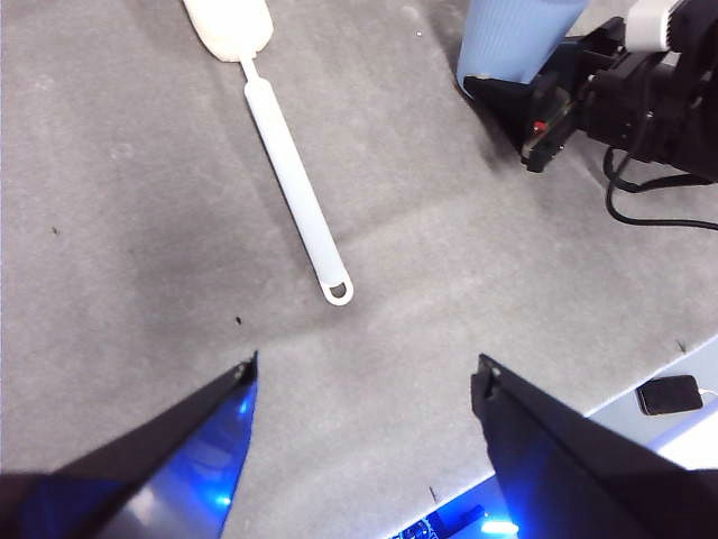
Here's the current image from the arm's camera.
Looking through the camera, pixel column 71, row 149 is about 0.333 metres away.
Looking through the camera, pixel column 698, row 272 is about 0.407 metres away.
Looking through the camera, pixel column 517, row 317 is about 0.359 metres away.
